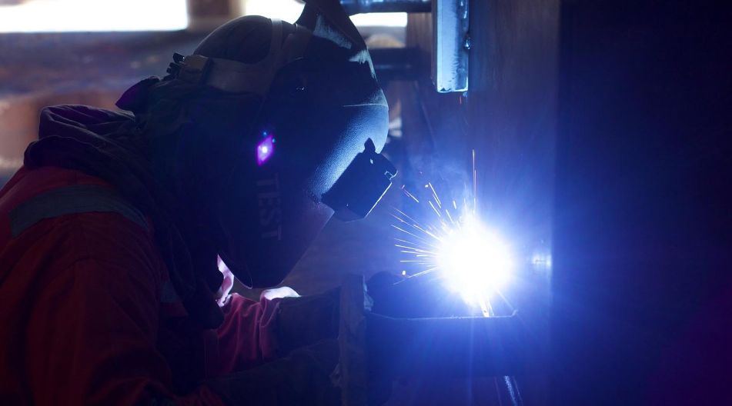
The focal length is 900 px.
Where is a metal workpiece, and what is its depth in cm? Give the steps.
Position in the image: (444, 347)
Opposite edges: (367, 349), (524, 346)
Size in the image = sqrt((524 - 367)**2 + (349 - 346)**2) = 157 px
True size ~ 20.0 cm
Depth = focal length * true size / size in the image = 900 * 20.0 / 157 = 114.6 cm
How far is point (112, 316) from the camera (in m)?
1.08
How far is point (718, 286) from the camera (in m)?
1.02
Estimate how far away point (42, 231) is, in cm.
111.7
